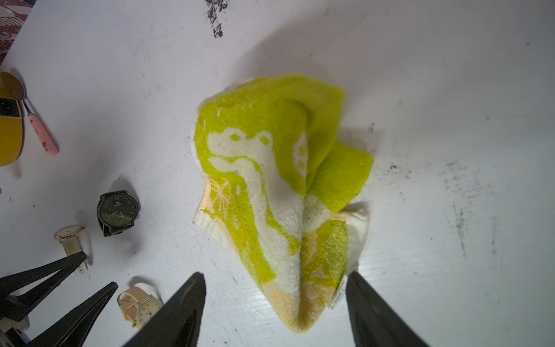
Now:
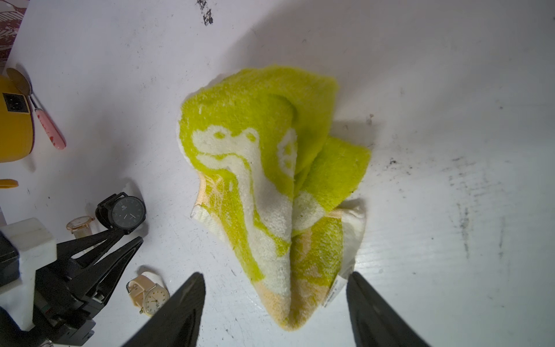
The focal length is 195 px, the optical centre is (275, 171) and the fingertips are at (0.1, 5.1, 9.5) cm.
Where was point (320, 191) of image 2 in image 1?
[326, 194]
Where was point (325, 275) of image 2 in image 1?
[331, 276]
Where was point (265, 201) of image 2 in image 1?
[279, 199]
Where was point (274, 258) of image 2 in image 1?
[286, 256]
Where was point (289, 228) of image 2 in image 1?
[301, 227]
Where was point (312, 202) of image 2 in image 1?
[319, 204]
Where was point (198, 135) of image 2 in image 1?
[214, 137]
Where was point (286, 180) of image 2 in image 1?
[300, 180]
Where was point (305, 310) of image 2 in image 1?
[313, 312]
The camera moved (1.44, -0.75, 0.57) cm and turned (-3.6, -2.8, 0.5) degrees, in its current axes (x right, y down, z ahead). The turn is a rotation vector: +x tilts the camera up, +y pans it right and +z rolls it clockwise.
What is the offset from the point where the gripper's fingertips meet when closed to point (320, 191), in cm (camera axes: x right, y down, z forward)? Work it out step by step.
Match in image 1: (326, 194)
Lens distortion: small
Without the rotation = (326, 194) rotated by (3.6, 2.8, -0.5) degrees = (336, 181)
Shift in x = 336 - 320 = 16 px
Pixels from centre = 336 - 275 = 61 px
Depth = (focal length * move right - pixels from centre * move ahead) / shift = (195 * 1.44 - 61 * 0.57) / 16 = (280.8 - 34.77) / 16 = 246.03 / 16 = 15.4 cm
Right of the camera = (x - centre x) * depth / focal length = (320 - 275) * 15.4 / 195 = 3.6 cm
Down from the camera = (y - centre y) * depth / focal length = (191 - 171) * 15.4 / 195 = 1.6 cm
Offset = (right, down, depth) - fingertips = (3.6, 1.6, 15.4) - (0.1, 5.1, 9.5) = (3.5, -3.5, 5.9) cm
Between the fingers? no
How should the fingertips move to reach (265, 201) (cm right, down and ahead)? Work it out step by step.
Match in image 1: (279, 199)
Lens distortion: small
Without the rotation = (279, 199) rotated by (3.6, 2.8, -0.5) degrees = (289, 187)
Shift in x = 289 - 265 = 24 px
Pixels from centre = 289 - 275 = 14 px
Depth = (focal length * move right - pixels from centre * move ahead) / shift = (195 * 1.44 - 14 * 0.57) / 24 = (280.8 - 7.98) / 24 = 272.82 / 24 = 11.4 cm
Right of the camera ≈ -0.6 cm
Down from the camera ≈ 1.6 cm
Offset = (right, down, depth) - fingertips = (-0.6, 1.6, 11.4) - (0.1, 5.1, 9.5) = (-0.7, -3.5, 1.9) cm
Between the fingers? no
